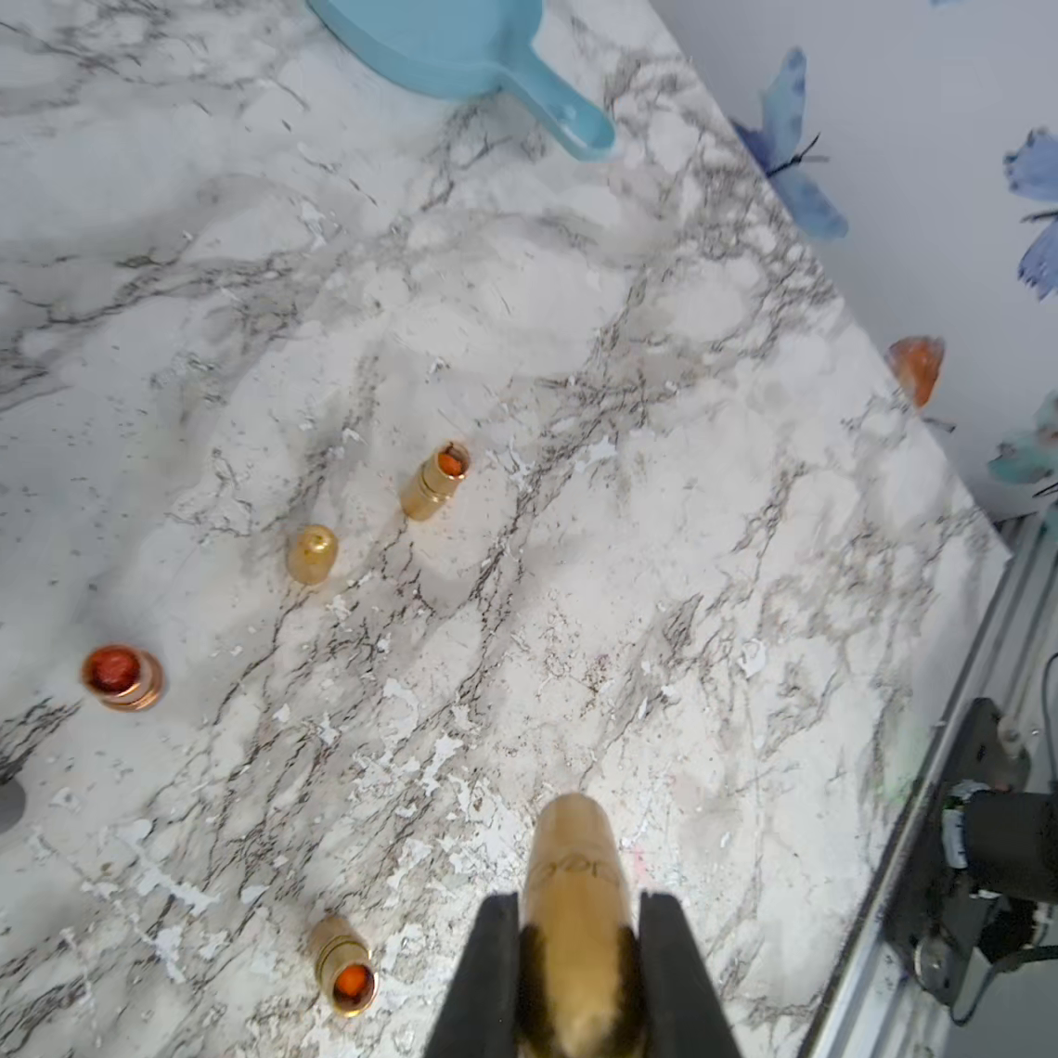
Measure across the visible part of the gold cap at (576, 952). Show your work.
Physical size ≈ 1.4 cm
Endpoints: (520, 950), (636, 956)
Size in the image = √((636 − 520)² + (956 − 950)²) = 116 px
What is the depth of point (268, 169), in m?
0.308
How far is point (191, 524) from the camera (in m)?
0.262
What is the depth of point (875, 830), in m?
0.410
